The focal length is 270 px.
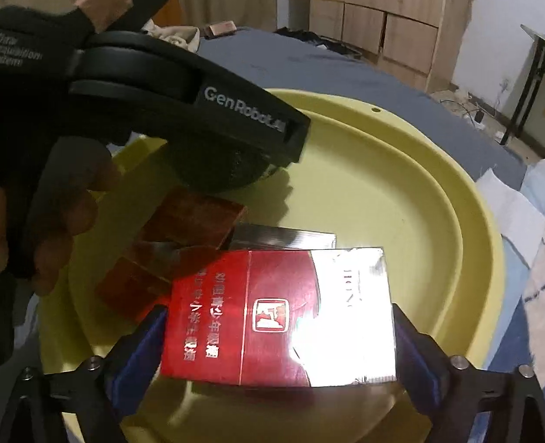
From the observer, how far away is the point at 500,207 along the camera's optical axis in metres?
0.199

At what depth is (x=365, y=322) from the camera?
0.095 m

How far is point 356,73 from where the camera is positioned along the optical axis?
1.230ft

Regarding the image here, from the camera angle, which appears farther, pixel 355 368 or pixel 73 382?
pixel 355 368

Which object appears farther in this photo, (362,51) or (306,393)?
(362,51)

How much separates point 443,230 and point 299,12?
7.804 ft

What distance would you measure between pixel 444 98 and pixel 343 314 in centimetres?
186.7

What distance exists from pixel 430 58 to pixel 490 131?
1.831 ft

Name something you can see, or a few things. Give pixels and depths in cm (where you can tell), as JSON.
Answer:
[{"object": "red-and-silver carton", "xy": [228, 308], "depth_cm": 10.4}, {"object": "roll", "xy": [219, 171]}, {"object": "tray", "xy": [424, 178]}]

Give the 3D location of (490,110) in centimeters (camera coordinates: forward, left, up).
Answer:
(130.2, -147.6, 77.6)

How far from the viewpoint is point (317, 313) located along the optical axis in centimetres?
10.0

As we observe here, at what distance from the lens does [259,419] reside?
0.352 feet

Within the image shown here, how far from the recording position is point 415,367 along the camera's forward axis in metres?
0.075

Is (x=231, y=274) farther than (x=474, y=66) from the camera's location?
No

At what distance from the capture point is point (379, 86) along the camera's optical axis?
13.80 inches

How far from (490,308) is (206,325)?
13.4 centimetres

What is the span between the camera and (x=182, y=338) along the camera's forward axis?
0.098 metres

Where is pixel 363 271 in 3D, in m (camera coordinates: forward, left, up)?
(0.107, -0.037, -0.020)
